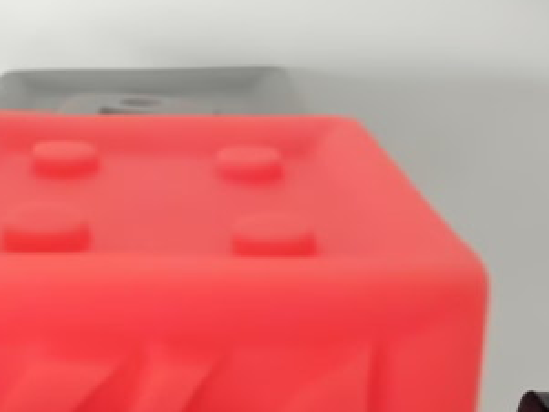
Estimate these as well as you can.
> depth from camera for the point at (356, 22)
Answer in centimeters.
around 17.6 centimetres
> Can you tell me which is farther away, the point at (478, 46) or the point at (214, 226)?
the point at (478, 46)
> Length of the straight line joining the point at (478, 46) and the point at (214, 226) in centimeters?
around 10.5 centimetres
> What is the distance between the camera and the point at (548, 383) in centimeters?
around 20.4 centimetres
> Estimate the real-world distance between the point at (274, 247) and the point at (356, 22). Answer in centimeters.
around 10.2 centimetres
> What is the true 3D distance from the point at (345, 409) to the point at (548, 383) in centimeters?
around 13.5 centimetres
